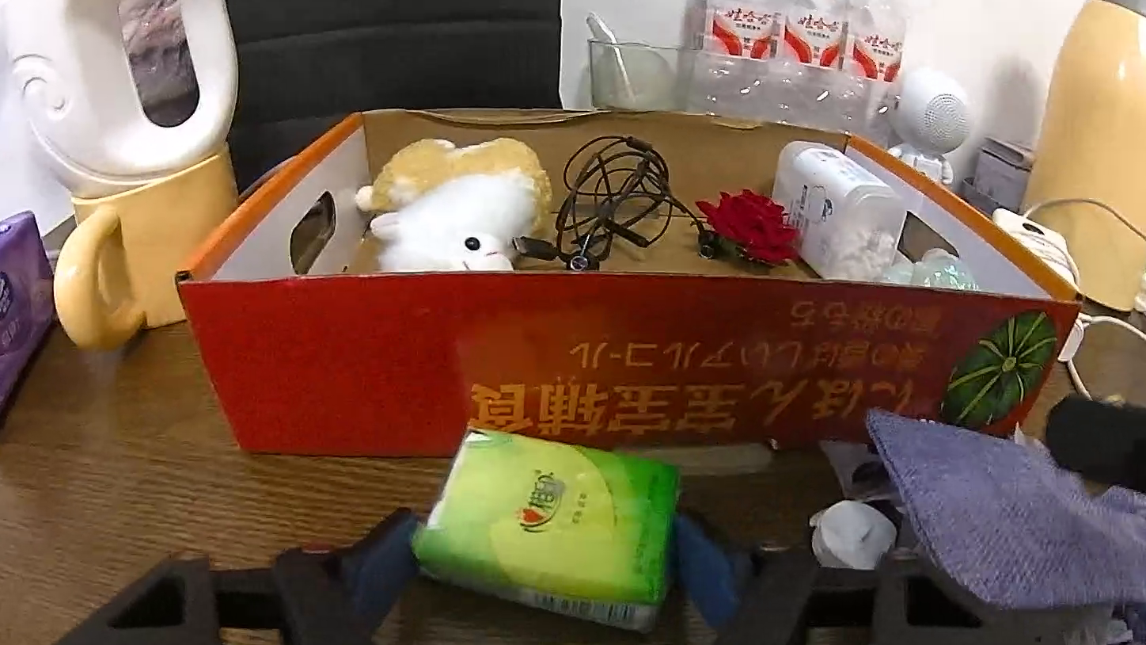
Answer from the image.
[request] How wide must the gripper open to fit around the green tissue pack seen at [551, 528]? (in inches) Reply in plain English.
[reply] Edge to edge, the green tissue pack seen at [551, 528] spans 2.3 in.
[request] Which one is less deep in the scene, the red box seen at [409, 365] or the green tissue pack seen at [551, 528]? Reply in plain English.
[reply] Depth-wise, of the red box seen at [409, 365] and the green tissue pack seen at [551, 528], the nearer is the green tissue pack.
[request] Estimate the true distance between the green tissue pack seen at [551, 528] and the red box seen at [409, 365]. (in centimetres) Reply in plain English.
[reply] Measured point to point, the green tissue pack seen at [551, 528] and the red box seen at [409, 365] are 6.2 cm apart.
